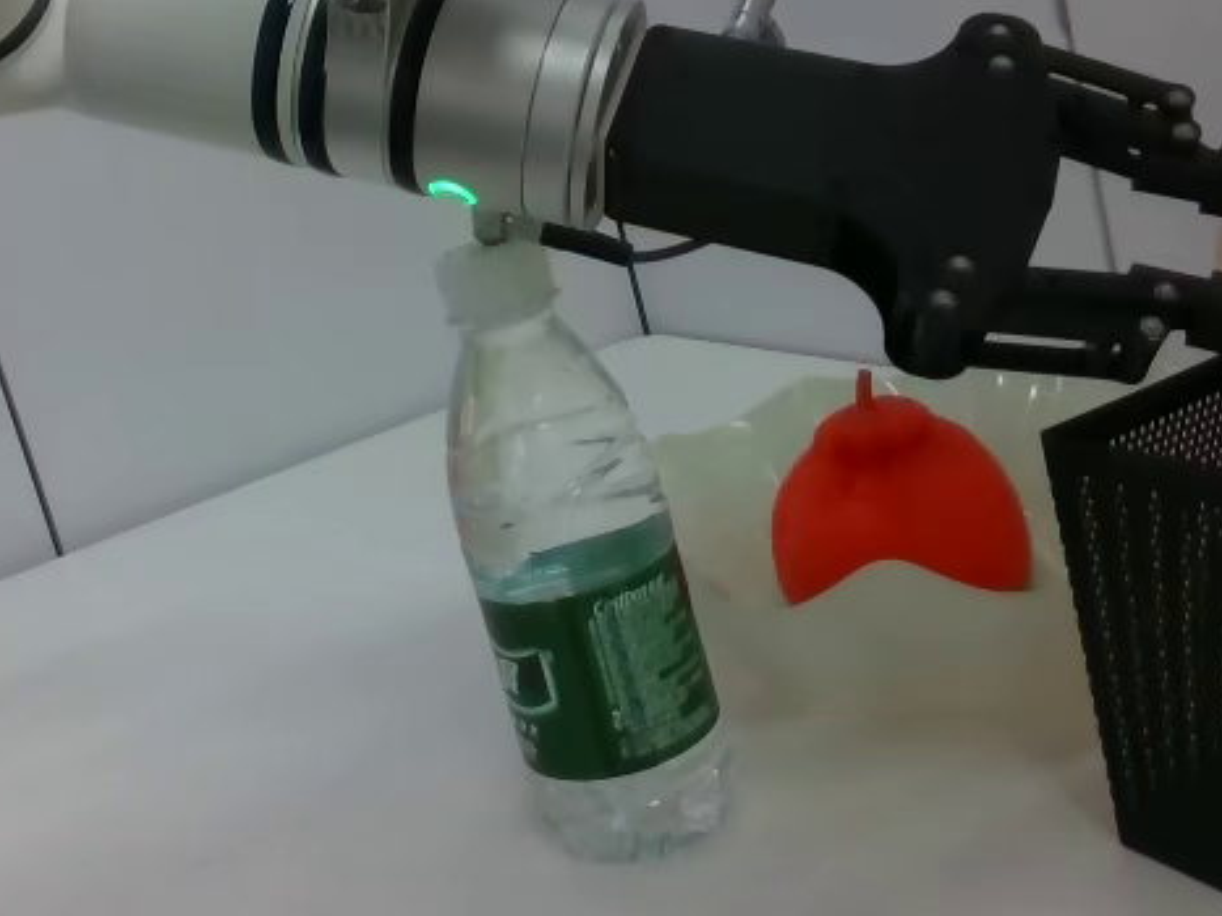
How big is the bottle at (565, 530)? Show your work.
Physical size ~ 17.3 cm
Edge pixels: (491, 248), (650, 853)
Apparent size = sqrt((650 - 491)**2 + (853 - 248)**2) = 626 px
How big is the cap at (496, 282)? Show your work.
Physical size ~ 3.1 cm
Edge pixels: (442, 296), (551, 268)
Apparent size = sqrt((551 - 442)**2 + (296 - 268)**2) = 113 px
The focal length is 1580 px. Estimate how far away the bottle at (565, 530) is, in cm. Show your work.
Depth = focal length * physical size / apparent size = 1580 * 17.3 / 626 = 43.7 cm
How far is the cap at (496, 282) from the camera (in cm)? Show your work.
Depth = focal length * physical size / apparent size = 1580 * 3.1 / 113 = 43.3 cm
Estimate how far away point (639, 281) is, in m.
1.05
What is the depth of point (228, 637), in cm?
70.2
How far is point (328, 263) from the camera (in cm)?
96.8
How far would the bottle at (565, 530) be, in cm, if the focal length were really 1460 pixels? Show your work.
Depth = focal length * physical size / apparent size = 1460 * 17.3 / 626 = 40.3 cm
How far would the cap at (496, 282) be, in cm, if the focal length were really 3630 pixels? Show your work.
Depth = focal length * physical size / apparent size = 3630 * 3.1 / 113 = 99.6 cm
